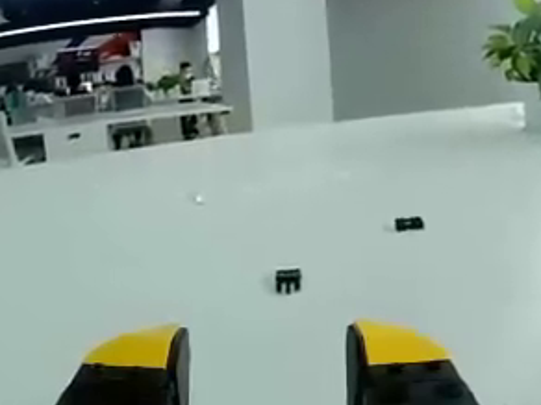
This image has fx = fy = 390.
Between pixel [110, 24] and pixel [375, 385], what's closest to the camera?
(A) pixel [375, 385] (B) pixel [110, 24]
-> A
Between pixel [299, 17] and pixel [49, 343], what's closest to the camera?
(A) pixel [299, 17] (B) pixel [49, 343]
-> B
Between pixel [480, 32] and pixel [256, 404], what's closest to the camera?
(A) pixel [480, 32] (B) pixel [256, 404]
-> B
